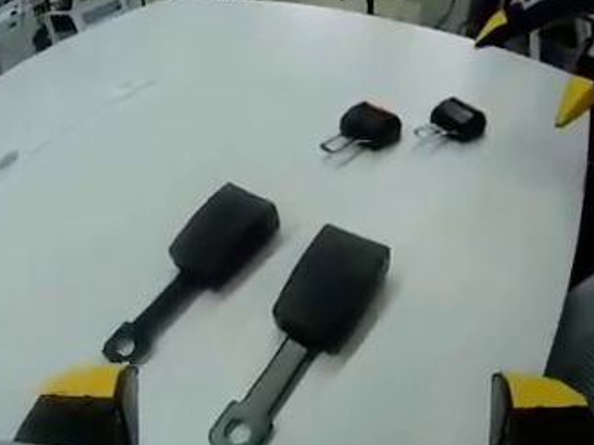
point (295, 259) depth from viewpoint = 0.26 metres
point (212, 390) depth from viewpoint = 0.20 metres
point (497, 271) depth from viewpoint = 0.24 metres
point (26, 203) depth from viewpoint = 0.31 metres
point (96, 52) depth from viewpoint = 0.60 metres
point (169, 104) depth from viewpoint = 0.42 metres
